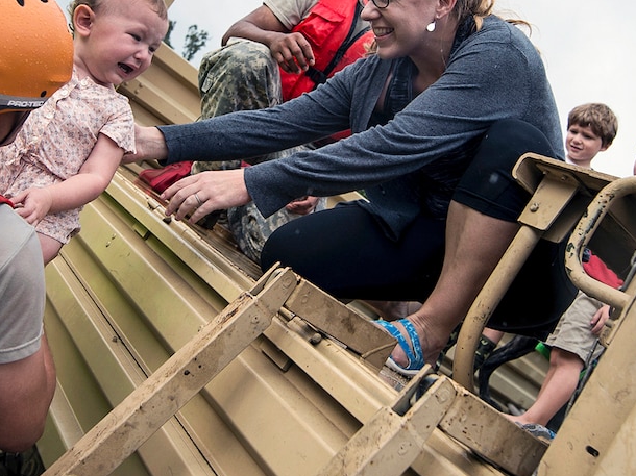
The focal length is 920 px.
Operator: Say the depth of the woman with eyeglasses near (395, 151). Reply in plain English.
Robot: From where the picture was taken, the woman with eyeglasses near (395, 151) is about 1588 millimeters away.
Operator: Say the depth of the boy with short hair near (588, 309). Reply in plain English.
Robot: From where the picture was taken, the boy with short hair near (588, 309) is about 1980 millimeters away.
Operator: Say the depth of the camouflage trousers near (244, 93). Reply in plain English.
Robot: From where the picture was taken, the camouflage trousers near (244, 93) is about 2253 millimeters away.
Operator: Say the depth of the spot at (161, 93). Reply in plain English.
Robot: From where the picture was taken, the spot at (161, 93) is about 2946 millimeters away.
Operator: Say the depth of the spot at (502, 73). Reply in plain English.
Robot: From where the picture was taken, the spot at (502, 73) is about 1614 millimeters away.
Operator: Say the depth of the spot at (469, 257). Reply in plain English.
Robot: From where the picture was taken, the spot at (469, 257) is about 1543 millimeters away.
